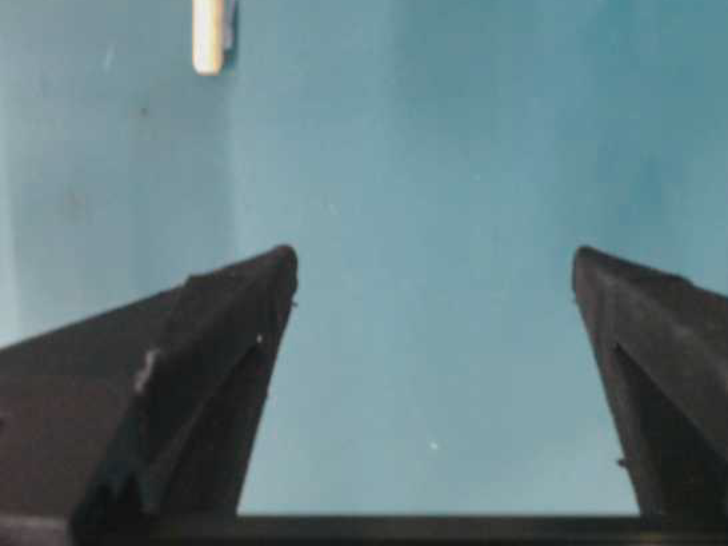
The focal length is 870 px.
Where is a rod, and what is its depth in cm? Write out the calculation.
Position in the image: (208, 28)
Opposite edges: (192, 27), (235, 27)
Size in the image = 235 - 192 = 43 px
Actual size: about 1.2 cm
Distance = focal length * actual size / size in the image = 870 * 1.2 / 43 = 24.3 cm
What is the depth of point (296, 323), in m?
0.25
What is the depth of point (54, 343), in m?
0.10
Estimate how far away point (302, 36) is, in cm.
24.1
